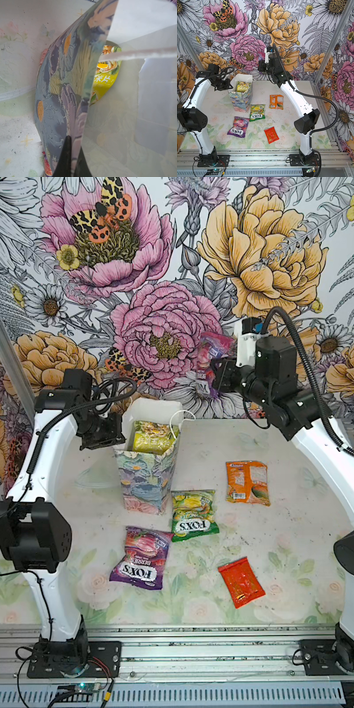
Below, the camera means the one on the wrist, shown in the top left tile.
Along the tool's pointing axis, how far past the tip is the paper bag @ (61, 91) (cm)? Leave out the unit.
3.1
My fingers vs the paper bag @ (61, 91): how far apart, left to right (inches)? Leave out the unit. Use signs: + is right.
-0.5
